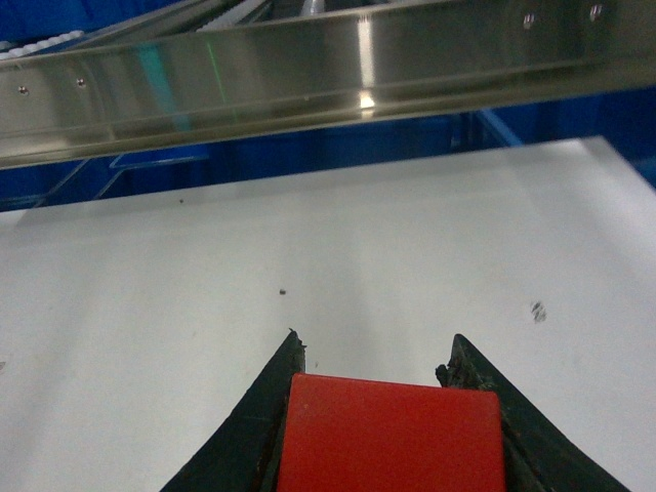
point [76, 320] distance to camera: 39 centimetres
point [352, 297] distance to camera: 37 centimetres
point [322, 217] distance to camera: 46 centimetres
point [249, 472] distance to camera: 6 centimetres
point [23, 401] distance to camera: 33 centimetres
point [366, 242] distance to camera: 42 centimetres
point [366, 242] to point [249, 472] dist: 36 centimetres
